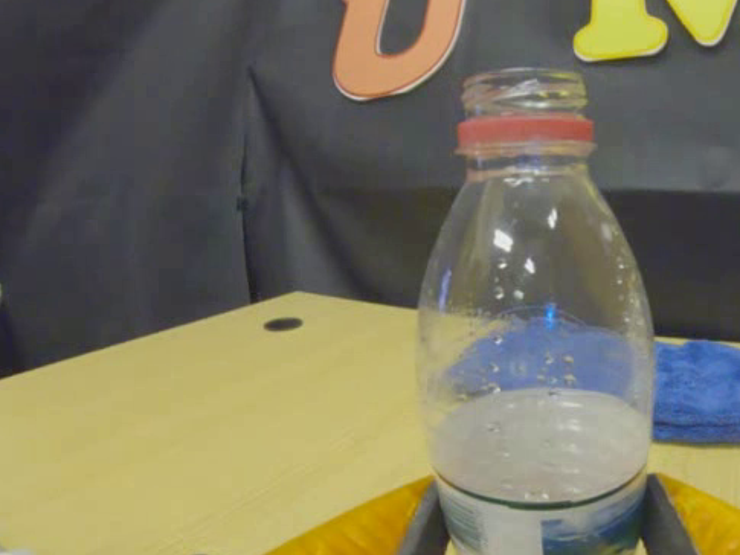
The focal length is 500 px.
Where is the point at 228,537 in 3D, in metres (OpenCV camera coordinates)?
(-0.103, 0.171, 0.251)

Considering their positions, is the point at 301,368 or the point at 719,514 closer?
the point at 719,514

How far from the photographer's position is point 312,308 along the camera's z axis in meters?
0.783

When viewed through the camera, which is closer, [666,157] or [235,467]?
[235,467]

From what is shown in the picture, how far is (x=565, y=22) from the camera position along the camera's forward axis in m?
0.488

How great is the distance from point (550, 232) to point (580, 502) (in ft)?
0.220

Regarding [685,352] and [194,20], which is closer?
[685,352]

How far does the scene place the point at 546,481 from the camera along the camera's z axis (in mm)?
90

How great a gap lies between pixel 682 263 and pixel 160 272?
1051 mm

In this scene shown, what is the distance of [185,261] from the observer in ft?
3.647

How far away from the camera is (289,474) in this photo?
318 mm

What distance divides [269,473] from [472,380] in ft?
0.923

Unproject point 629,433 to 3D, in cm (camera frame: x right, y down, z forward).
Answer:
(5.4, 4.0, 9.1)

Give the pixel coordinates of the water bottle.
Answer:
(534, 380)

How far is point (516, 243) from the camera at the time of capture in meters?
0.094

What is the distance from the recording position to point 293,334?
0.656 meters

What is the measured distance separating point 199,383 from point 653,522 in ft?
1.606

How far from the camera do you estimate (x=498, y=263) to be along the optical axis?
0.311ft
